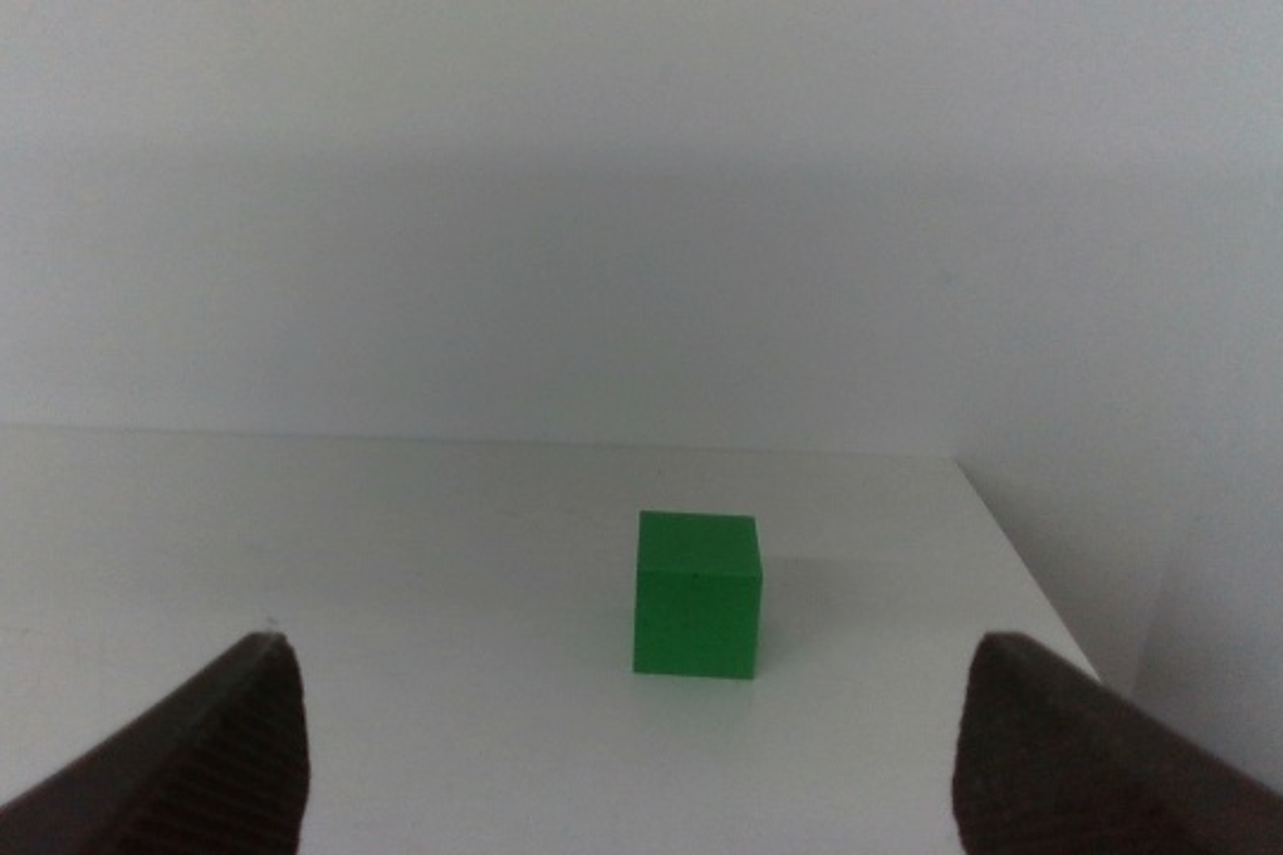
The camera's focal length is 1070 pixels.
From the image, the width of the green cube seen at (697,556) is estimated at 4.8 cm.
At full length, the green cube seen at (697,556) measures close to 6.9 cm.
